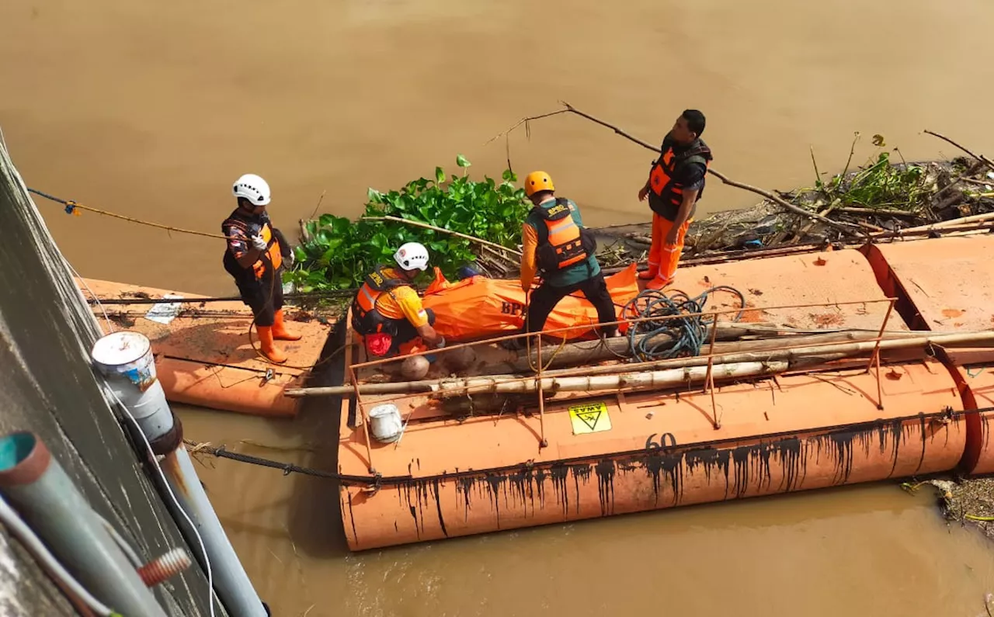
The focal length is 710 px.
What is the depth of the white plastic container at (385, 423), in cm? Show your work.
Endpoints: (385, 403), (385, 443)
True size ≈ 26.8 cm
Size in the image = 443 − 403 = 40 px
Distance from the camera = focal length × true size / size in the image = 710 × 26.8 / 40 = 475.7 cm
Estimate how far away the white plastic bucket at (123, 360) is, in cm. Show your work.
Endpoints: (92, 360), (154, 361)
True size ≈ 21.6 cm
Size in the image = √((154 − 92)² + (361 − 360)²) = 62 px
Distance from the camera = focal length × true size / size in the image = 710 × 21.6 / 62 = 247.4 cm
